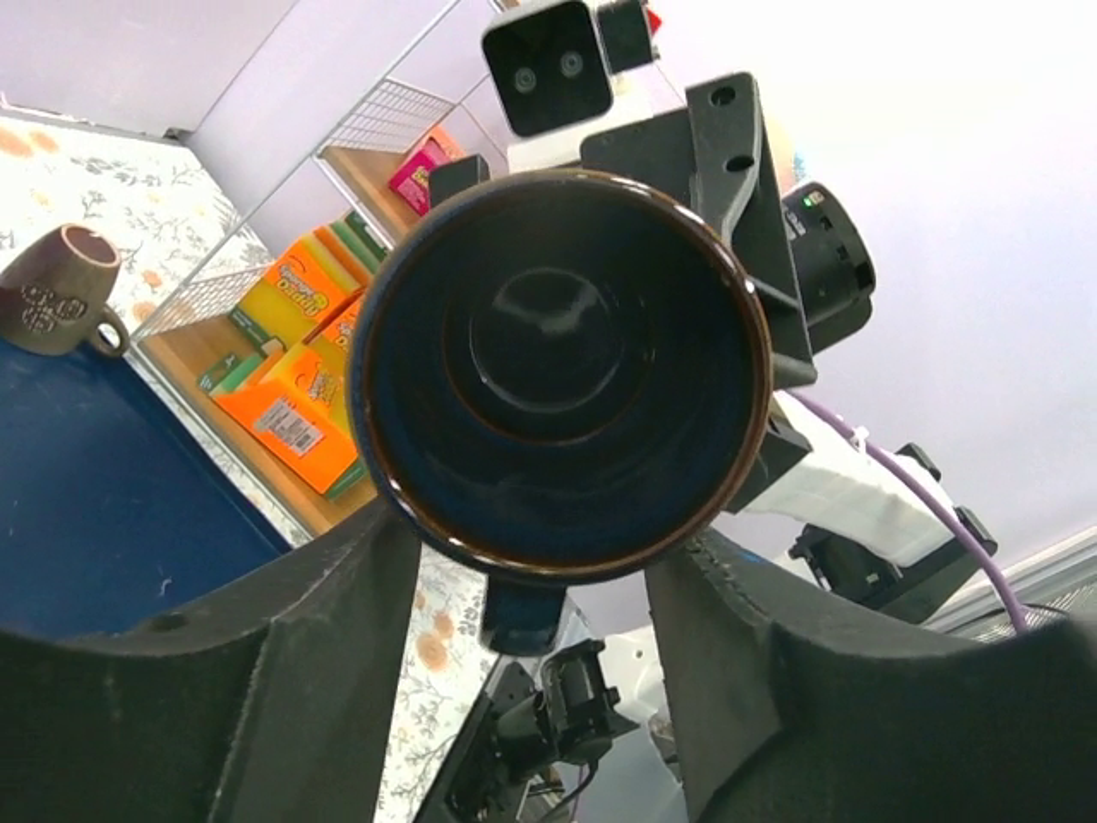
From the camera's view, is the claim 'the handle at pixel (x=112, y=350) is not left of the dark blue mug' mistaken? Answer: yes
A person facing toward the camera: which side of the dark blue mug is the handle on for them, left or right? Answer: right
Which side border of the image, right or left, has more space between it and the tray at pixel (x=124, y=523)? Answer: right
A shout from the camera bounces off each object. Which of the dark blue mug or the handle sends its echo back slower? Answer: the handle
